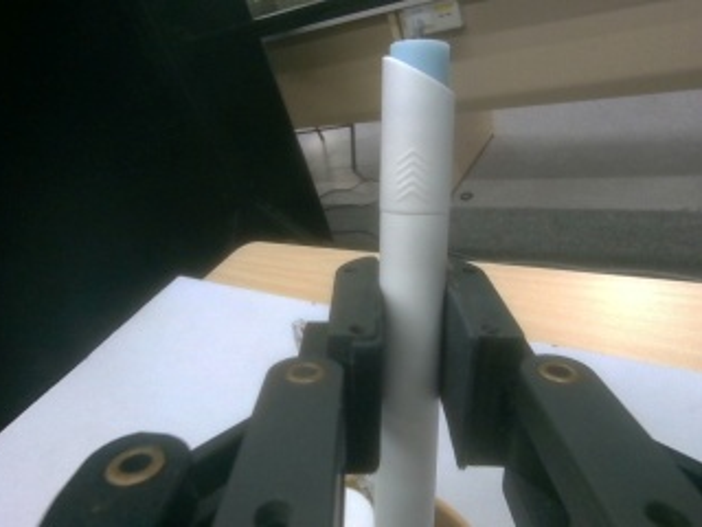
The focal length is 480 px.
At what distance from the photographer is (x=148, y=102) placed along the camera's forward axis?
123.2 cm

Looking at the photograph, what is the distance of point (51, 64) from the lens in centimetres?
106.8

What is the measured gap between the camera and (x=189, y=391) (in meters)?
0.372

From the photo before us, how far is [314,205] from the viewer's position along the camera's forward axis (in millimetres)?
1442

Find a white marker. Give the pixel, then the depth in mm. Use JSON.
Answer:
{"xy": [415, 264], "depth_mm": 84}

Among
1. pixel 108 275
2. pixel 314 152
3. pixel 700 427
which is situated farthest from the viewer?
pixel 314 152

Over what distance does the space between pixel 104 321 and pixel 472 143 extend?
151.5 cm

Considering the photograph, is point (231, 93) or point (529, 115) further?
point (529, 115)

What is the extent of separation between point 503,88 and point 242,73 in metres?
0.810

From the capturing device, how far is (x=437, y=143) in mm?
80

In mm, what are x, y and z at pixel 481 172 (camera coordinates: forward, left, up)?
(1940, -535, 373)

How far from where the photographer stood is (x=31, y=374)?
3.515 ft

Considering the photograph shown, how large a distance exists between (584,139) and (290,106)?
1.200 meters

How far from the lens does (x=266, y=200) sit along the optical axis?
1422 millimetres

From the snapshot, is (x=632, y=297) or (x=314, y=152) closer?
(x=632, y=297)

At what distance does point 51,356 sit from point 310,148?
6.277 feet

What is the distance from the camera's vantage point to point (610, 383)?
0.872 feet

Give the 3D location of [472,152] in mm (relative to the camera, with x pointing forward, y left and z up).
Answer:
(1984, -511, 464)
